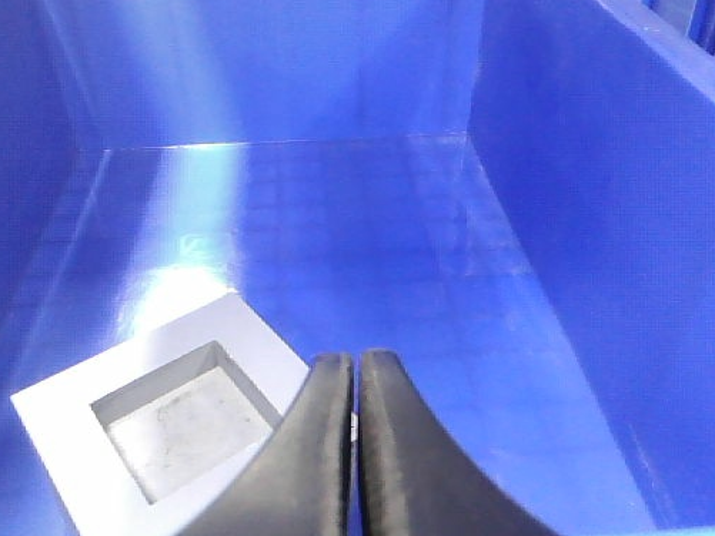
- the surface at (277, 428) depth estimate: 0.09 m.
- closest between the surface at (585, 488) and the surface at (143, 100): The surface at (585, 488).
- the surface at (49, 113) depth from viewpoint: 0.48 m.
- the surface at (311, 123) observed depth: 0.54 m.
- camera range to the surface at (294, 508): 0.07 m.
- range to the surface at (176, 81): 0.52 m.
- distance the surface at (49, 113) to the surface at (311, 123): 0.19 m.
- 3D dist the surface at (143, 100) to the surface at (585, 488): 0.40 m.
